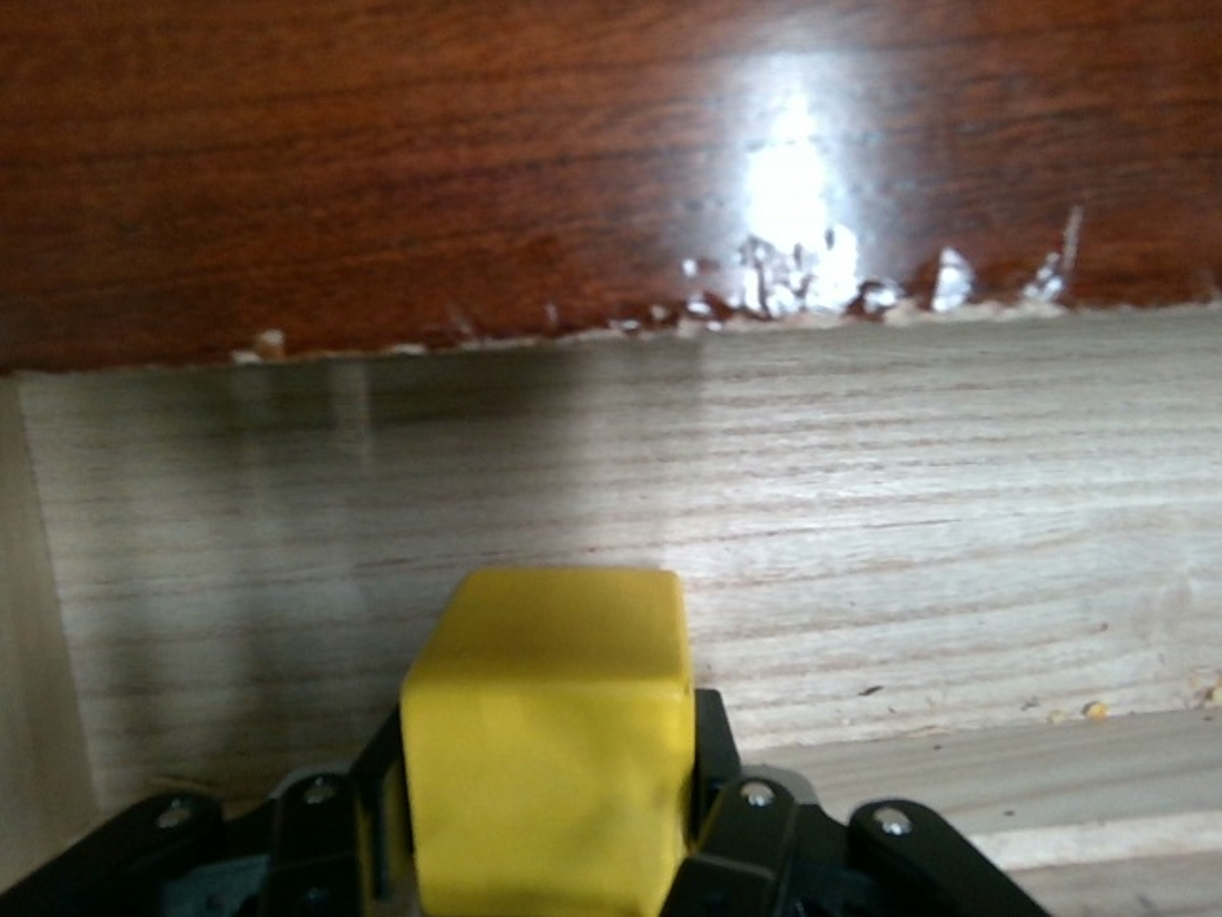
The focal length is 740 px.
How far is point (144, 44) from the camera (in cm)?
8.0
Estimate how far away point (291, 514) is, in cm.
16.8
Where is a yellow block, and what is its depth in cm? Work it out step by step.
Pixel: (548, 707)
Endpoints: (405, 743), (694, 743)
Size in the image = 694 - 405 = 289 px
Physical size ≈ 4.7 cm
Distance from the camera = focal length × physical size / size in the image = 740 × 4.7 / 289 = 12.0 cm
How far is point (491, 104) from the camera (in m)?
0.082
